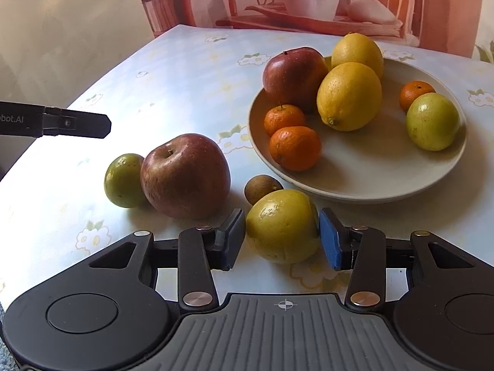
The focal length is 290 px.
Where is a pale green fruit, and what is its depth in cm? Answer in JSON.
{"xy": [432, 121], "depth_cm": 19.6}
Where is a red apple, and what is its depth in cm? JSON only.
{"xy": [185, 174], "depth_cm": 17.7}
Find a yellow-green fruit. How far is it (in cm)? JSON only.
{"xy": [282, 226], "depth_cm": 13.0}
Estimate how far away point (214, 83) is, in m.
0.355
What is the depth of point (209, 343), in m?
0.043
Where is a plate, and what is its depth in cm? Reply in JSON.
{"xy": [372, 187], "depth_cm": 20.6}
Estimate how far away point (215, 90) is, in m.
0.343
